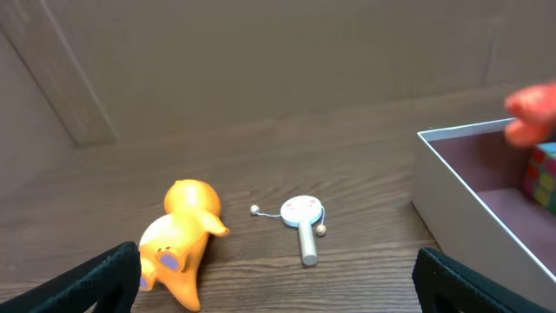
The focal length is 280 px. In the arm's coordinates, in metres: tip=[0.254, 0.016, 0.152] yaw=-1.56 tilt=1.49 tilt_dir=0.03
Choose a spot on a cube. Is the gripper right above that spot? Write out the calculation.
Cube: at (539, 179)
Spot straight below the gripper: below the image
Gap right in the image: about 0.252 m
Gap up in the image: about 0.174 m
Image right, in the arm's axes = (cos(yaw), sin(yaw)) = (cos(-1.56), sin(-1.56)) = (0.011, -1.000)
Image up, in the arm's axes = (-sin(yaw), cos(yaw)) = (1.000, 0.011)
Move = gap right * image right + gap up * image up = 0.252 * (0.011, -1.000) + 0.174 * (1.000, 0.011) = (0.177, -0.250) m
New position = tip + move = (0.254, 0.016) + (0.177, -0.250) = (0.431, -0.234) m
Distance to move = sqrt(0.177^2 + (-0.250)^2) = 0.306 m
Lined up (within 0.02 m)? 0.306 >= 0.02, so no
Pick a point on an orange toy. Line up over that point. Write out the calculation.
Orange toy: at (175, 238)
Spot straight below the gripper: below the image
Gap right in the image: about -0.109 m
Gap up in the image: about 0.110 m
Image right, in the arm's axes = (cos(yaw), sin(yaw)) = (cos(-1.56), sin(-1.56)) = (0.011, -1.000)
Image up, in the arm's axes = (-sin(yaw), cos(yaw)) = (1.000, 0.011)
Move = gap right * image right + gap up * image up = -0.109 * (0.011, -1.000) + 0.110 * (1.000, 0.011) = (0.109, 0.110) m
New position = tip + move = (0.254, 0.016) + (0.109, 0.110) = (0.363, 0.126) m
Distance to move = sqrt(0.109^2 + 0.110^2) = 0.155 m
Lined up to begin with (within 0.02 m)? 0.155 >= 0.02, so no
